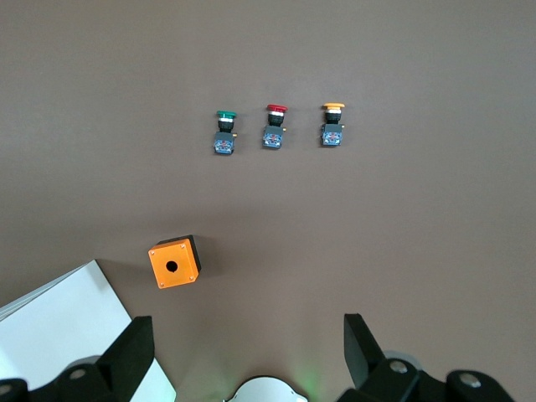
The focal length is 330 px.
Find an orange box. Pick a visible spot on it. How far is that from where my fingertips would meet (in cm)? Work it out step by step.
Where the fingertips would meet: pixel (248, 320), depth ≈ 16.4 cm
Orange box: pixel (173, 257), depth ≈ 60.2 cm
Forward = object depth − fingertip depth = 60.2 − 16.4 = 43.8 cm
Right of the fingertips ≈ -16.8 cm
Down from the fingertips ≈ 4.3 cm
Total distance = √(forward² + right² + down²) = √(43.8² + (-16.8)² + 4.3²) = 47.1 cm
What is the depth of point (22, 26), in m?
0.590
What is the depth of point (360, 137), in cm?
62.7
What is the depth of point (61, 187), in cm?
64.1
